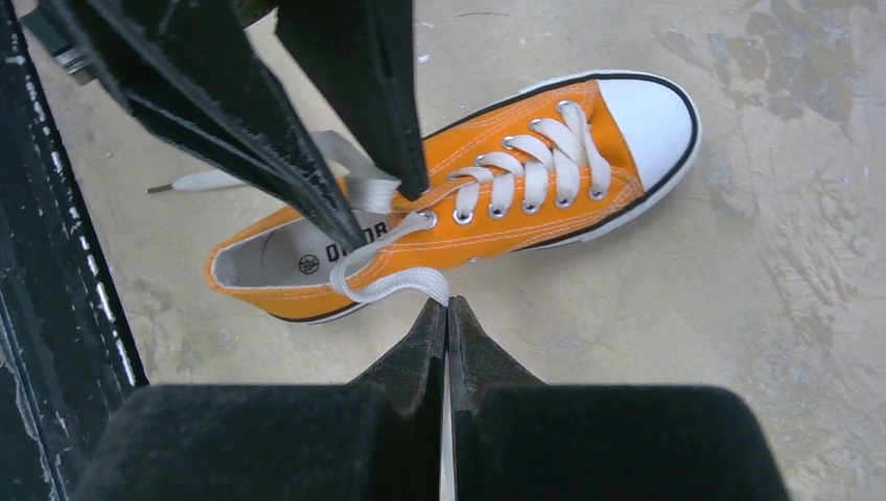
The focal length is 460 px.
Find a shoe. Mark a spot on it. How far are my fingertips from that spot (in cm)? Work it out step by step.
Where the fingertips would meet: pixel (446, 304), depth ≈ 15.0 cm
Shoe: pixel (567, 157), depth ≈ 21.5 cm
Forward = object depth - fingertip depth = 21.5 - 15.0 = 6.5 cm
Right of the fingertips ≈ 5.7 cm
Down from the fingertips ≈ -6.3 cm
Straight-line distance = sqrt(forward^2 + right^2 + down^2) = sqrt(6.5^2 + 5.7^2 + (-6.3)^2) = 10.7 cm
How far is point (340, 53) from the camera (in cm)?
13.2
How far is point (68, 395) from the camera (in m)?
0.27
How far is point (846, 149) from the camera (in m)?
0.25
